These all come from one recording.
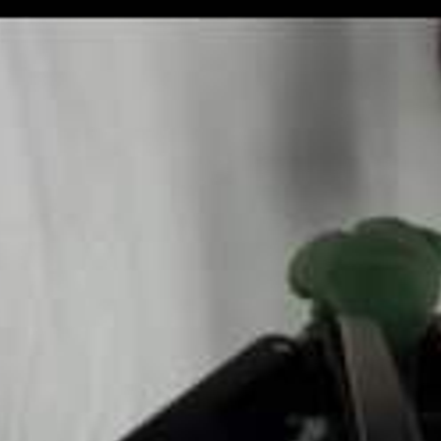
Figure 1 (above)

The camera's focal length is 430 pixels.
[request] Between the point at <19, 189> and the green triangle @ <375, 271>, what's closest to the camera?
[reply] green triangle @ <375, 271>
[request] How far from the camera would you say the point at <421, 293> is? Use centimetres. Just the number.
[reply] 11.9
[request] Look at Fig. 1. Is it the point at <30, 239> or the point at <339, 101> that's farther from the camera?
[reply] point at <30, 239>
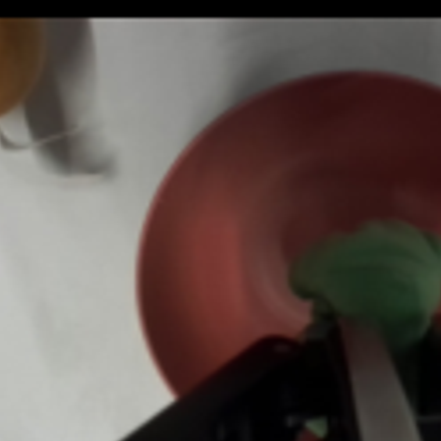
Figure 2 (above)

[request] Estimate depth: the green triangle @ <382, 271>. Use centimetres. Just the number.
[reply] 12.3
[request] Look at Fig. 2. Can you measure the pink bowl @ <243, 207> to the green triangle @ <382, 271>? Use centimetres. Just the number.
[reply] 10.0
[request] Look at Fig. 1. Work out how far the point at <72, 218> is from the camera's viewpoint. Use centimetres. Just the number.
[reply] 35.5
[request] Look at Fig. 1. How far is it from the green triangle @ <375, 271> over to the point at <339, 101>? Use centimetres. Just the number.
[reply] 21.5
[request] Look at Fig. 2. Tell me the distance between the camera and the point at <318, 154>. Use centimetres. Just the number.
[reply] 20.5
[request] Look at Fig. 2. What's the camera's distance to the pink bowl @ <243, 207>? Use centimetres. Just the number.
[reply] 21.3
